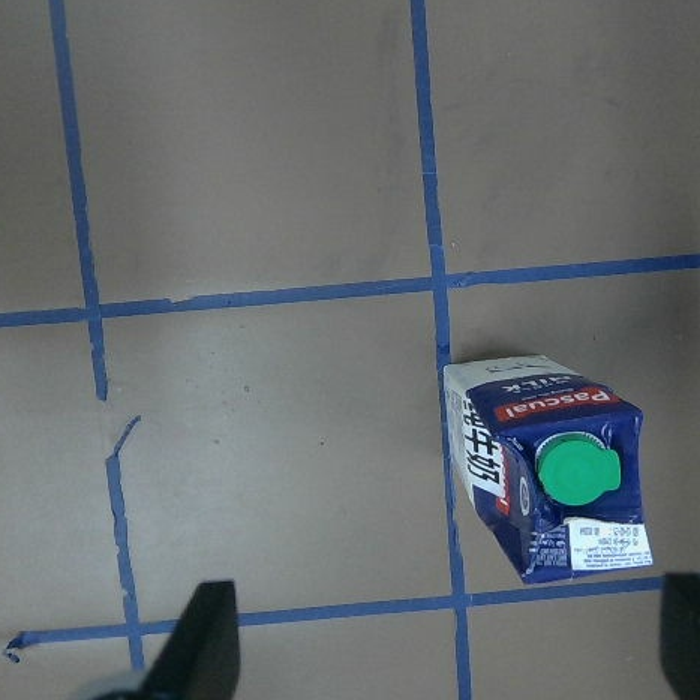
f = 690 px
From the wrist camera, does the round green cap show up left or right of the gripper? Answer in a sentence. Measured against the claw, the round green cap lies right.
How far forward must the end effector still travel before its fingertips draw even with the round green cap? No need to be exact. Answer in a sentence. The remaining forward travel before the fingers are even with the round green cap is 151 mm.
